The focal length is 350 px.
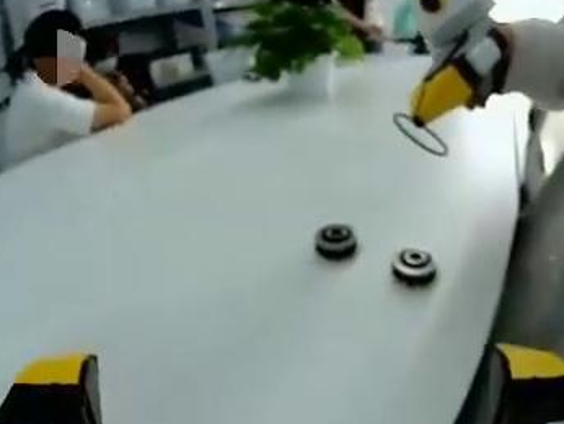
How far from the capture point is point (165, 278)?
1.118 ft

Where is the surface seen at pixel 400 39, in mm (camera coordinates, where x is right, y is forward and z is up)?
(739, 1881, 1068)

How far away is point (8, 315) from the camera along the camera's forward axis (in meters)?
0.294

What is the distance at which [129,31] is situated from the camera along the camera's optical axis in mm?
2274

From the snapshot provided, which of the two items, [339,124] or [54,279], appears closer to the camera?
[54,279]

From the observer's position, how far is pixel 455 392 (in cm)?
19.4

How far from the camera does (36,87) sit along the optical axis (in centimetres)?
83.6

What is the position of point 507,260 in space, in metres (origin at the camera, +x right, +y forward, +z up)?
(0.229, 0.296, -0.052)

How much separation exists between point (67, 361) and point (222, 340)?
0.613ft

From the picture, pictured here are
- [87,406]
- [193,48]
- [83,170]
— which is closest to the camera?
[87,406]

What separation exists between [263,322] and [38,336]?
0.763ft

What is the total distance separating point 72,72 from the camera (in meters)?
0.895

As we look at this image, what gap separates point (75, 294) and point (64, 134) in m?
0.833

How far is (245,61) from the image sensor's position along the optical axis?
141.0cm

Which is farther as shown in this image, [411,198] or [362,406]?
[411,198]

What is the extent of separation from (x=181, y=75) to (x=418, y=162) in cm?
245.2

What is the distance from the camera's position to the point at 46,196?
585 millimetres
